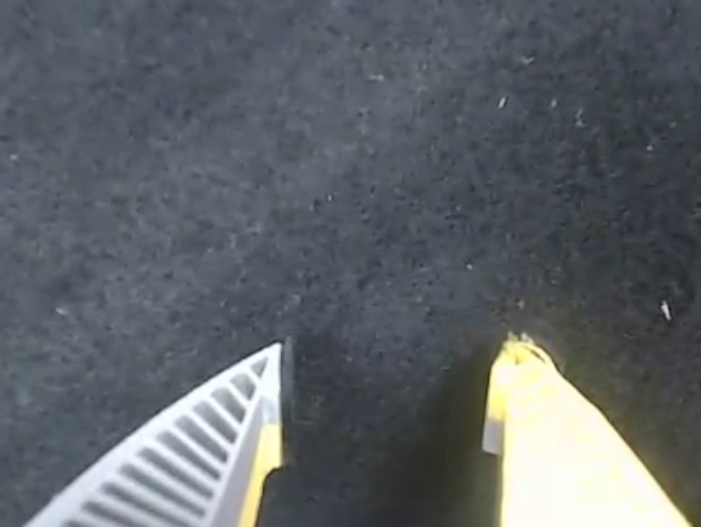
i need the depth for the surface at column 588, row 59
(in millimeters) 125 millimeters
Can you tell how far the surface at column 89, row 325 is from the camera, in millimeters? 122 millimeters
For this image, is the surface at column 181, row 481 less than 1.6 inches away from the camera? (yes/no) no
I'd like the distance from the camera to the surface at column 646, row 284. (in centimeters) 13.6 centimeters
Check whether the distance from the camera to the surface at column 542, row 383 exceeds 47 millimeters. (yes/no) yes
